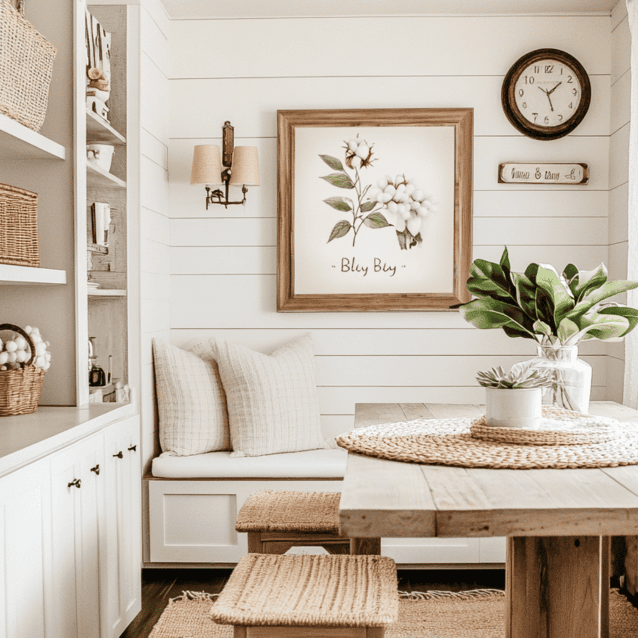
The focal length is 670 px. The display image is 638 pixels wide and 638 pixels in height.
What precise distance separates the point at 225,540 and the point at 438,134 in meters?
2.03

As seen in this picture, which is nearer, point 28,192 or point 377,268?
point 28,192

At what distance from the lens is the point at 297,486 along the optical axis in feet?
9.02

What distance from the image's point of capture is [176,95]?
3162 millimetres

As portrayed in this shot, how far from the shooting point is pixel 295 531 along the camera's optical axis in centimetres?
180

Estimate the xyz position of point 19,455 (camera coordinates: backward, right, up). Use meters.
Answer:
(-1.49, -0.66, -0.30)

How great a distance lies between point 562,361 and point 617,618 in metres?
1.30

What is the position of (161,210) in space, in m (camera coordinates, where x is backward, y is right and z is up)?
(-3.04, -0.71, 0.49)

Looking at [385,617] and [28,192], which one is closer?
[385,617]

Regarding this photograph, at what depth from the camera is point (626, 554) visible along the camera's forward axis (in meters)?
2.64

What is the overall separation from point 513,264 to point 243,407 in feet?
4.62

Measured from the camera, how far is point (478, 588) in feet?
9.02

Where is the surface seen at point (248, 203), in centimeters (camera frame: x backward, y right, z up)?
(-317, -33, 54)

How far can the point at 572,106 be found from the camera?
3.10 metres

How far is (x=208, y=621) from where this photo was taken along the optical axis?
2424 mm

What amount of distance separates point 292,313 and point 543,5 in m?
1.80

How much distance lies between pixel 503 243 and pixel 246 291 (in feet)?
4.02

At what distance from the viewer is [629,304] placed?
266 centimetres

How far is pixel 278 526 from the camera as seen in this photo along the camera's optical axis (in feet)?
5.88

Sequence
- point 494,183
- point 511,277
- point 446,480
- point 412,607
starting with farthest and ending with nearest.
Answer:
point 494,183 > point 412,607 > point 511,277 > point 446,480

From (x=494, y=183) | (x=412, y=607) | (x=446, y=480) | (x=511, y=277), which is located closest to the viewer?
(x=446, y=480)

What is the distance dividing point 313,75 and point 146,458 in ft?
6.18

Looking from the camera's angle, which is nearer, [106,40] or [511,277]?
[511,277]
